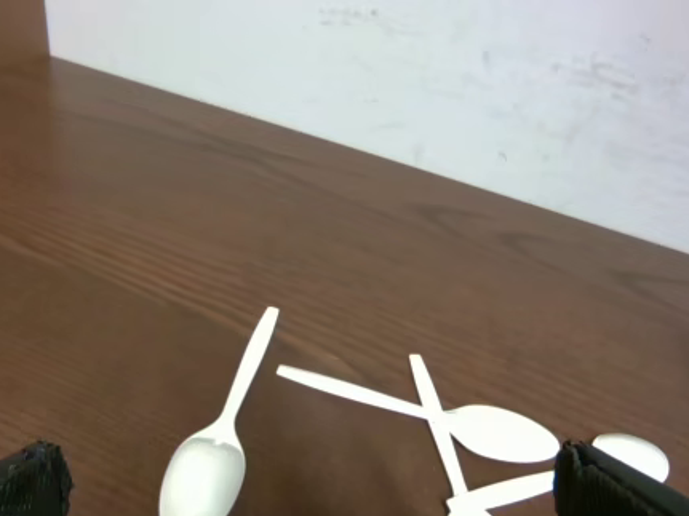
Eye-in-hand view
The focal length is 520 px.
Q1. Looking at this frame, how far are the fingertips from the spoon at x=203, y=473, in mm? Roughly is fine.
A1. The fingertips are 173 mm from the spoon at x=203, y=473.

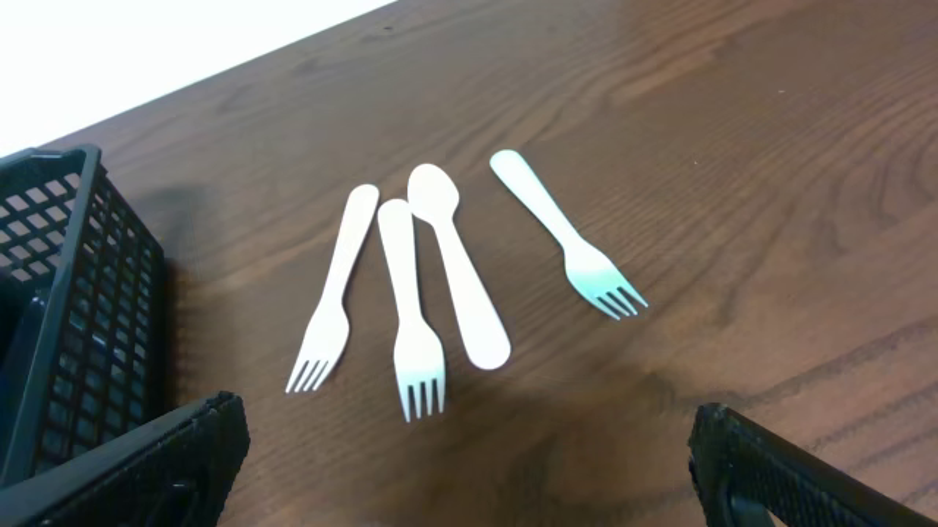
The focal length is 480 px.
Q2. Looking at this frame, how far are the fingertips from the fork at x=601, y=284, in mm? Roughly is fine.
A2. The fingertips are 179 mm from the fork at x=601, y=284.

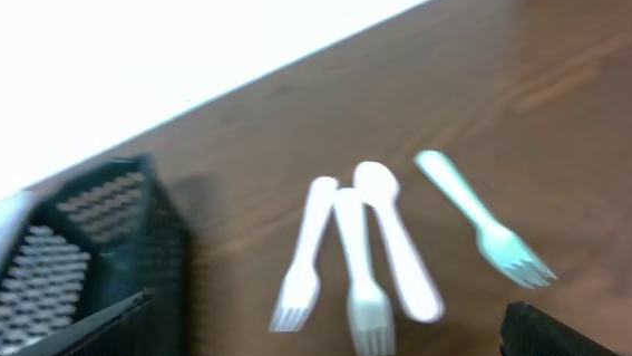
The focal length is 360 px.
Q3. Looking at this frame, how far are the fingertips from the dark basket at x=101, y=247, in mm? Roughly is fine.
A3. The fingertips are 362 mm from the dark basket at x=101, y=247.

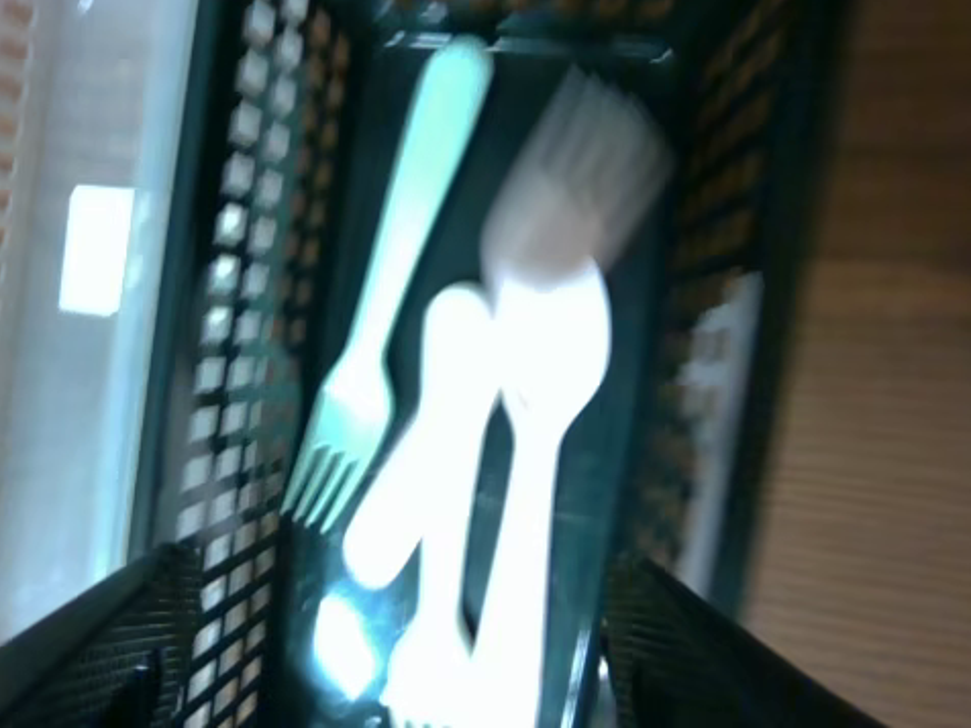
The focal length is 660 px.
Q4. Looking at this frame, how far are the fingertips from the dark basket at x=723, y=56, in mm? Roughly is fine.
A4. The fingertips are 159 mm from the dark basket at x=723, y=56.

